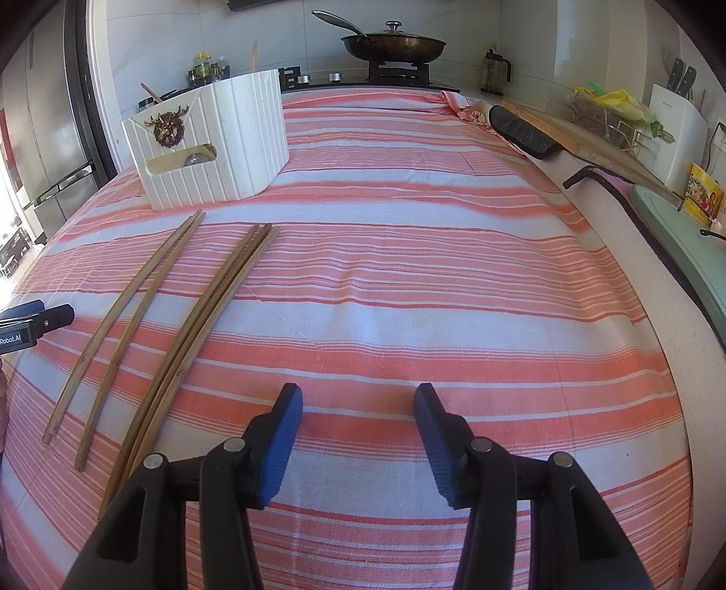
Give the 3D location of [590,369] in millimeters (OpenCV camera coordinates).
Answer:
(131, 40, 121)

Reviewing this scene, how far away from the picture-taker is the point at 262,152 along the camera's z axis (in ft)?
0.805

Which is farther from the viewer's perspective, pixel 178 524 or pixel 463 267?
pixel 463 267

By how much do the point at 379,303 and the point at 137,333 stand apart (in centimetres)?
15.8

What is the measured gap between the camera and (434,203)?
0.233 meters

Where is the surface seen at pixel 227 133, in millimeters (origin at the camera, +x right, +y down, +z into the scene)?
(-117, -145, 202)

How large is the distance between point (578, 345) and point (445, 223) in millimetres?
132

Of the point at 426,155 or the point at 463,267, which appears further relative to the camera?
the point at 426,155

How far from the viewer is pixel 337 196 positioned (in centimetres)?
24.3

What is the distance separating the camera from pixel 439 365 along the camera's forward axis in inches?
5.16

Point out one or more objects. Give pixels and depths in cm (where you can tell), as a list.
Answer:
- lid [393,27]
- shiny round spoon bowl [196,158]: 21.7 cm

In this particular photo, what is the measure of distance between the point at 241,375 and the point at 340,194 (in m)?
0.181

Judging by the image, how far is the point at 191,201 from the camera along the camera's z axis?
0.824 feet

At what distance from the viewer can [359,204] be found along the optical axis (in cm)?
23.4

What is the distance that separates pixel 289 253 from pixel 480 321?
0.132 meters

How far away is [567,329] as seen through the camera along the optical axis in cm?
14.1

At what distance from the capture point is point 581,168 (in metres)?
0.200

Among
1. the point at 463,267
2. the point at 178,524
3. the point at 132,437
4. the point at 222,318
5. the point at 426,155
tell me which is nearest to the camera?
the point at 178,524
